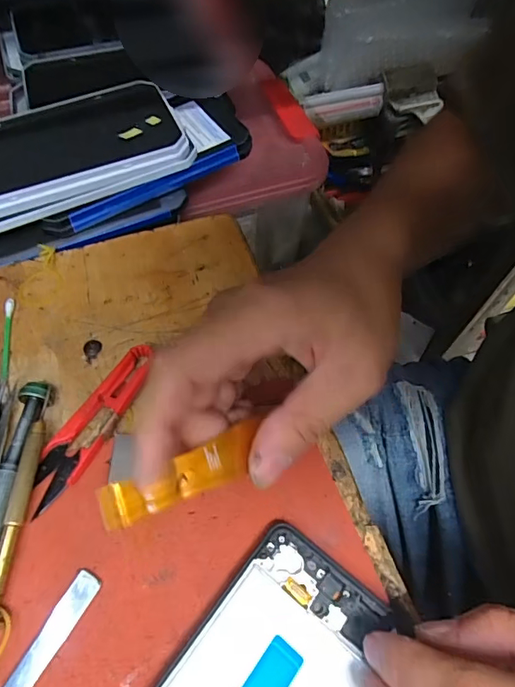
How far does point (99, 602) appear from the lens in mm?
214

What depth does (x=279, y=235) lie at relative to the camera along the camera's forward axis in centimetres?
46.9

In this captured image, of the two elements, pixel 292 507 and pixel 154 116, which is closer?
pixel 292 507

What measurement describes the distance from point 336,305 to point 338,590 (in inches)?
5.11

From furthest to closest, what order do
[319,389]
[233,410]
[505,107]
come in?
[505,107], [233,410], [319,389]

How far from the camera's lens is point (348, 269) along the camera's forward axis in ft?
0.682

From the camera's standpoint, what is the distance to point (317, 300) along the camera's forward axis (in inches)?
7.47

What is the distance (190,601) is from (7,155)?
318 mm

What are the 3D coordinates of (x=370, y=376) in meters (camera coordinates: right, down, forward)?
(0.047, 0.013, 0.198)

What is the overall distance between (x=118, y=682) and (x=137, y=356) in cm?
15.4

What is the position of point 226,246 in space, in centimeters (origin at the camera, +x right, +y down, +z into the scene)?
(-2.2, -6.9, 32.4)

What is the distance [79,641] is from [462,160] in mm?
331

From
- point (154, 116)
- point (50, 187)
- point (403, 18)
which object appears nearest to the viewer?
point (50, 187)

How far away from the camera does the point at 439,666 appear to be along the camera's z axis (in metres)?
0.164

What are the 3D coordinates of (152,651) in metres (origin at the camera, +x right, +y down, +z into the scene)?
(-0.046, 0.134, 0.206)

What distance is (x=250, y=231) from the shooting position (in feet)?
1.439

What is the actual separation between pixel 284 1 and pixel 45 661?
86.4 cm

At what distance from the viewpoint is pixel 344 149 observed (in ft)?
1.866

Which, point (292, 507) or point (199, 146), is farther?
point (199, 146)

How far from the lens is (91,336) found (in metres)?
0.285

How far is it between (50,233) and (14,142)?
80 millimetres

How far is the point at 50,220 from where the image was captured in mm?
320
